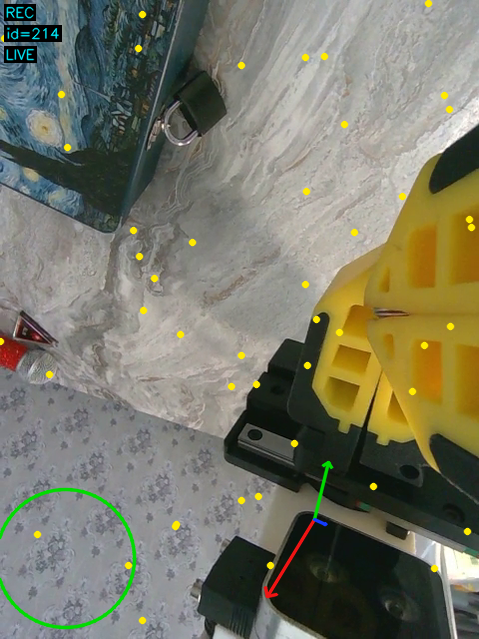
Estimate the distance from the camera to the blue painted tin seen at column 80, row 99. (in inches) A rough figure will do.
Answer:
From the lens, the blue painted tin seen at column 80, row 99 is about 9 inches away.
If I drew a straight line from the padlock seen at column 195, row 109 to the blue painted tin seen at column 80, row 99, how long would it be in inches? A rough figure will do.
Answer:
The actual distance between the padlock seen at column 195, row 109 and the blue painted tin seen at column 80, row 99 is close to 3 inches.
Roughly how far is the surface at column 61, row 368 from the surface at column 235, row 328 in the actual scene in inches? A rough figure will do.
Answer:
Taking depth into account, the surface at column 61, row 368 and the surface at column 235, row 328 are 13 inches apart.
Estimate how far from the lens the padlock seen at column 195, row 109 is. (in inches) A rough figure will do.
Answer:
The camera is separated from the padlock seen at column 195, row 109 by 10 inches.
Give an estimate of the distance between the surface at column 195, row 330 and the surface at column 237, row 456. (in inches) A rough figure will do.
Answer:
The distance from the surface at column 195, row 330 to the surface at column 237, row 456 is 13 inches.
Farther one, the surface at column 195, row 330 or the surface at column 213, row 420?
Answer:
Depth comparison of the surface at column 195, row 330 and the surface at column 213, row 420: the farther is the surface at column 213, row 420.
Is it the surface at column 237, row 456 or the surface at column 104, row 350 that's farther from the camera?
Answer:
From the camera's viewpoint, the farther of the surface at column 237, row 456 and the surface at column 104, row 350 is the surface at column 104, row 350.
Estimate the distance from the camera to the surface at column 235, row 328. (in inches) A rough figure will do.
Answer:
The distance from the camera to the surface at column 235, row 328 is 18 inches.
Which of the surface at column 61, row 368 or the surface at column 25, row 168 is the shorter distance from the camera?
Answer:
The nearer to the camera, of the surface at column 61, row 368 and the surface at column 25, row 168, is the surface at column 25, row 168.
